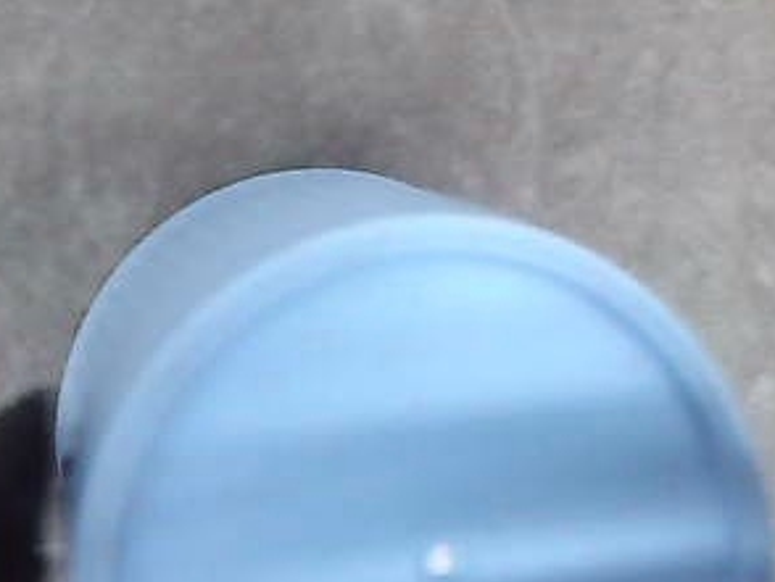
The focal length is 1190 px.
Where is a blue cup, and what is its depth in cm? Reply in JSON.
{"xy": [417, 509], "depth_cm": 9.4}
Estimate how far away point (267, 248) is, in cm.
9.8
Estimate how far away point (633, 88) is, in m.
0.220
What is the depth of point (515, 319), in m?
0.098
